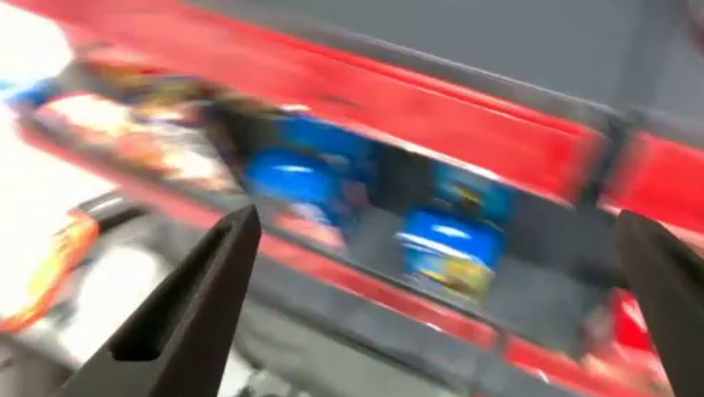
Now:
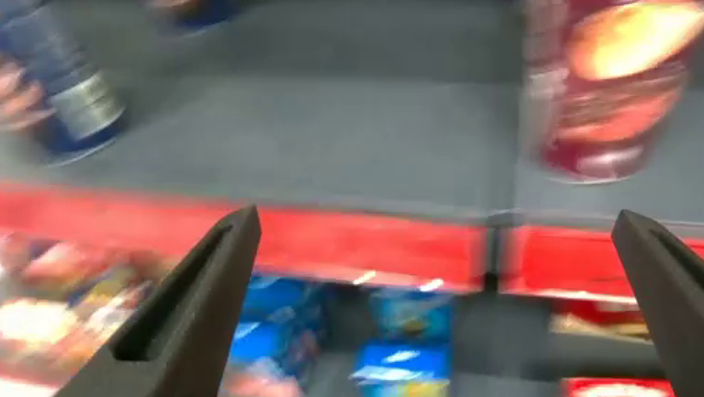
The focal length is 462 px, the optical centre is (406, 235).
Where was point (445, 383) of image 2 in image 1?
[488, 270]
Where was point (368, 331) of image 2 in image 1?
[423, 195]
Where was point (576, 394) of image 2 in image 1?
[623, 307]
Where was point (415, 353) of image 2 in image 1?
[465, 234]
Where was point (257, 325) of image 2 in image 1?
[309, 170]
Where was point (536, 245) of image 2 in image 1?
[665, 167]
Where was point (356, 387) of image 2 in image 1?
[399, 247]
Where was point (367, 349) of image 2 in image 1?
[418, 216]
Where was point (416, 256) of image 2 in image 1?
[505, 146]
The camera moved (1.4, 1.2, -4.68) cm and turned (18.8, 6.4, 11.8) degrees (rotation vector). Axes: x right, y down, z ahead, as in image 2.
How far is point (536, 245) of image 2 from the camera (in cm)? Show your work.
In image 1: (665, 167)
Lens distortion: small
Without the rotation = (665, 167) rotated by (-18.8, -6.4, -11.8) degrees = (596, 275)
Parallax in x = 596 - 536 = 60 px
Pixels from centre = 596 - 406 = 190 px
Depth = (focal length * move right - pixels from centre * move ahead) / parallax = (462 * 1.4 - 190 * (-4.68)) / 60 = (646.8 - (-889.2)) / 60 = 1536 / 60 = 25.6 cm
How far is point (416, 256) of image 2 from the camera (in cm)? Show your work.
In image 1: (505, 146)
Lens distortion: small
Without the rotation = (505, 146) rotated by (-18.8, -6.4, -11.8) degrees = (447, 286)
Parallax in x = 447 - 416 = 31 px
Pixels from centre = 447 - 406 = 41 px
Depth = (focal length * move right - pixels from centre * move ahead) / parallax = (462 * 1.4 - 41 * (-4.68)) / 31 = (646.8 - (-191.88)) / 31 = 838.68 / 31 = 27.1 cm
